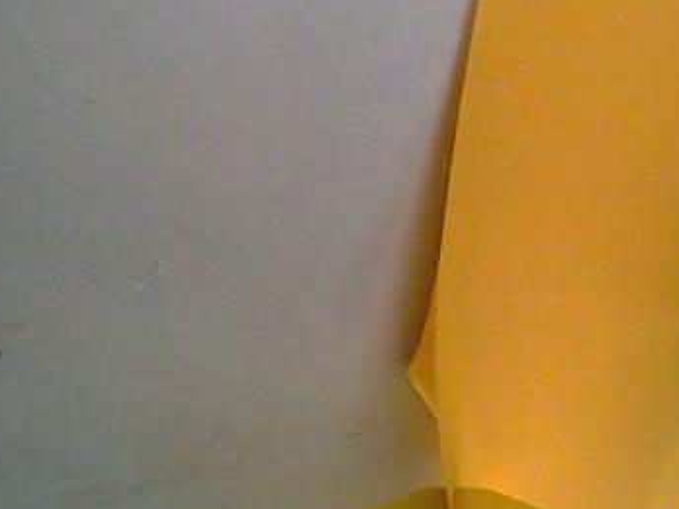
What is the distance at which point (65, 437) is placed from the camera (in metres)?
0.062

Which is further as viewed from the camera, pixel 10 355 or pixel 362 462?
pixel 362 462

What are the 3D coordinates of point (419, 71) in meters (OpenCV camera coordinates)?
(0.007, -0.016, 0.069)

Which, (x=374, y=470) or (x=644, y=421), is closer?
(x=374, y=470)

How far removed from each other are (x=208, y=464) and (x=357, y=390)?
0.017 m

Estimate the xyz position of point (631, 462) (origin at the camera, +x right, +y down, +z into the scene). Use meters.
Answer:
(0.051, 0.037, 0.130)

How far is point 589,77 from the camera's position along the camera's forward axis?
0.084 metres

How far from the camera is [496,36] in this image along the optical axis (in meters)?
0.073

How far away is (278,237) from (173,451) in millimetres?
21

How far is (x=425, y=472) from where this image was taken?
94 mm

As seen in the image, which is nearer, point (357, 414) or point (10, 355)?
point (10, 355)

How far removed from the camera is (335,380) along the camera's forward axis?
0.078 m

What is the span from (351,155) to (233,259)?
1.4 cm

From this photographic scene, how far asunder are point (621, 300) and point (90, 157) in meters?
0.078

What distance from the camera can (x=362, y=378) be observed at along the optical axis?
0.264ft

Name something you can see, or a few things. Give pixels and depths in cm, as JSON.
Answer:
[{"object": "paper", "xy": [676, 128], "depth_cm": 9.8}]

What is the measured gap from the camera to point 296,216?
6.7 centimetres

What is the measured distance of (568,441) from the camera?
0.369ft
